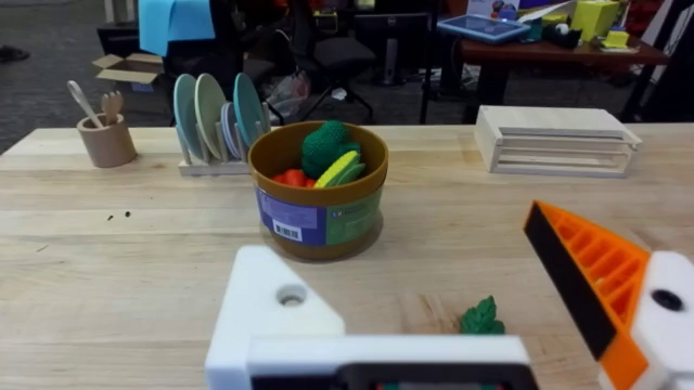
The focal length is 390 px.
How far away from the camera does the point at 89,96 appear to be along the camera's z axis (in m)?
3.175

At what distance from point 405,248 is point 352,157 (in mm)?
113

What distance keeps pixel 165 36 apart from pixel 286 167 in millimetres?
1552

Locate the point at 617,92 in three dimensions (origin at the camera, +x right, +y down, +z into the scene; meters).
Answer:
(2.089, -0.812, 3.011)

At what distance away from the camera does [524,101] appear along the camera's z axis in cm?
289.5

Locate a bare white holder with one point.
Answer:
(275,314)

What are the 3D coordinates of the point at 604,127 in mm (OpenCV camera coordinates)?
(353, -97, 535)

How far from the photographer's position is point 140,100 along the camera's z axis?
9.831ft

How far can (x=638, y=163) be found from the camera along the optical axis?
0.562 metres

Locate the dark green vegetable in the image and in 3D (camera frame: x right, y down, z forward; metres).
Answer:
(480, 317), at (0.110, 0.096, 0.318)

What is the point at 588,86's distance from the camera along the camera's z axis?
312.9 cm

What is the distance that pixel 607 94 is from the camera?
116.97 inches

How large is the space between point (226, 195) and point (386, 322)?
26.8 cm

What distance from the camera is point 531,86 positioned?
3140mm

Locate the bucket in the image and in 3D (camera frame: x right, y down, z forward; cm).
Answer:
(320, 206), at (-2.1, 0.7, 35.3)

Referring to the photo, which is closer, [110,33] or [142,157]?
[142,157]

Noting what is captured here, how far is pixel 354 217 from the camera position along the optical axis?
0.374 metres

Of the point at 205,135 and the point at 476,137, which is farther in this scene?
the point at 476,137

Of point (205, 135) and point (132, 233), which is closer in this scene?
point (132, 233)

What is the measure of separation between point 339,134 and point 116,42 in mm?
3177
